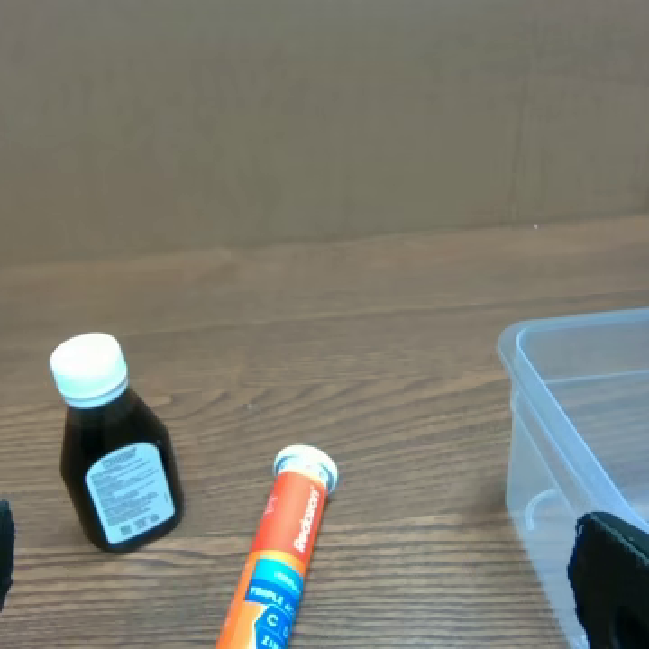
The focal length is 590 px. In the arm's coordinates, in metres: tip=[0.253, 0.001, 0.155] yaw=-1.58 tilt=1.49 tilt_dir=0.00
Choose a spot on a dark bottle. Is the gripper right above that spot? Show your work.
Dark bottle: pixel (118, 460)
Going straight down, the gripper lands: below the picture
Error right in the picture ≈ -0.085 m
Error up in the picture ≈ 0.133 m
Picture right, in the arm's axes = (cos(yaw), sin(yaw)) = (cos(-1.58), sin(-1.58)) = (-0.009, -1.000)
Picture up, in the arm's axes = (-sin(yaw), cos(yaw)) = (1.000, -0.009)
Move = error right × picture right + error up × picture up = -0.085 × (-0.009, -1.000) + 0.133 × (1.000, -0.009) = (0.134, 0.084) m
New position = tip + move = (0.253, 0.001) + (0.134, 0.084) = (0.387, 0.085) m
Distance to move = √(0.134² + 0.084²) = 0.158 m
Lined up (within 0.02 m)? 0.158 ≥ 0.02, so no
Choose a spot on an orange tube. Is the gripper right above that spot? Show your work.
Orange tube: pixel (271, 588)
Going straight down, the gripper lands: below the picture
Error right in the picture ≈ -0.017 m
Error up in the picture ≈ 0.086 m
Picture right, in the arm's axes = (cos(yaw), sin(yaw)) = (cos(-1.58), sin(-1.58)) = (-0.009, -1.000)
Picture up, in the arm's axes = (-sin(yaw), cos(yaw)) = (1.000, -0.009)
Move = error right × picture right + error up × picture up = -0.017 × (-0.009, -1.000) + 0.086 × (1.000, -0.009) = (0.086, 0.016) m
New position = tip + move = (0.253, 0.001) + (0.086, 0.016) = (0.339, 0.017) m
Distance to move = √(0.086² + 0.016²) = 0.087 m
Lined up (within 0.02 m)? 0.087 ≥ 0.02, so no
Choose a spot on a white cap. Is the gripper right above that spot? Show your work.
White cap: pixel (91, 368)
Going straight down, the gripper lands: below the picture
Error right in the picture ≈ -0.089 m
Error up in the picture ≈ 0.142 m
Picture right, in the arm's axes = (cos(yaw), sin(yaw)) = (cos(-1.58), sin(-1.58)) = (-0.009, -1.000)
Picture up, in the arm's axes = (-sin(yaw), cos(yaw)) = (1.000, -0.009)
Move = error right × picture right + error up × picture up = -0.089 × (-0.009, -1.000) + 0.142 × (1.000, -0.009) = (0.143, 0.088) m
New position = tip + move = (0.253, 0.001) + (0.143, 0.088) = (0.396, 0.089) m
Distance to move = √(0.143² + 0.088²) = 0.168 m
Lined up (within 0.02 m)? 0.168 ≥ 0.02, so no
